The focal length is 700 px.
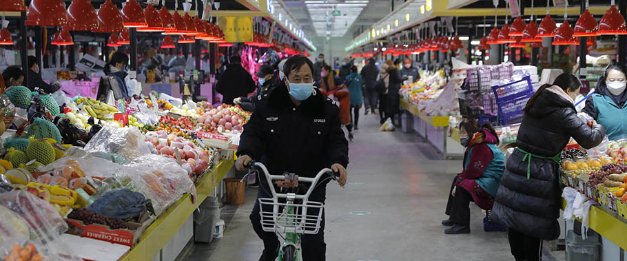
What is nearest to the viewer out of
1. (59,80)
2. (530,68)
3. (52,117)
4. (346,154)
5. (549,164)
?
(346,154)

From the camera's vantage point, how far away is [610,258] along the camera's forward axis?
4.57 metres

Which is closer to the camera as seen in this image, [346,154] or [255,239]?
[346,154]

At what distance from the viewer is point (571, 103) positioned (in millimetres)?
4847

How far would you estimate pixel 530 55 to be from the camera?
2701cm

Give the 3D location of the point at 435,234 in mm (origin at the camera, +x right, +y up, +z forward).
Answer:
(1152, -985, 6647)

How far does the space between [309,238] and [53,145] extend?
2.09m

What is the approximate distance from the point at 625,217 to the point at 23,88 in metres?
4.56

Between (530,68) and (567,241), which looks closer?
(567,241)

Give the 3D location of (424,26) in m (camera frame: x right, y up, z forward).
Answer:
(2.89, 2.70, 18.23)

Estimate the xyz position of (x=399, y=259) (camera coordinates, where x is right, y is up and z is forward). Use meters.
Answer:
(0.71, -1.06, 5.80)

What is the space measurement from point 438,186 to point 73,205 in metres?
6.42

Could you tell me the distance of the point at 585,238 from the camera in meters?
4.77

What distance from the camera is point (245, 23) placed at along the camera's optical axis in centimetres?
1372

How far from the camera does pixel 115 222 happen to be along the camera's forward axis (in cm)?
352

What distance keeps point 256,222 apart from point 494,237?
3.24m

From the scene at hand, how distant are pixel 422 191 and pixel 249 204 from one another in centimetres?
228

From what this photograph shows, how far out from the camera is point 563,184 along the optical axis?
524 centimetres

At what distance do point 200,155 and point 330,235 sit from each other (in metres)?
1.48

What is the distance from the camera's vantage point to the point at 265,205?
3.89 m

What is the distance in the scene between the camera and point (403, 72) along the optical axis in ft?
69.0

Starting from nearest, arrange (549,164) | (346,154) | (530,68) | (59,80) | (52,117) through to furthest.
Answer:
1. (346,154)
2. (549,164)
3. (52,117)
4. (530,68)
5. (59,80)
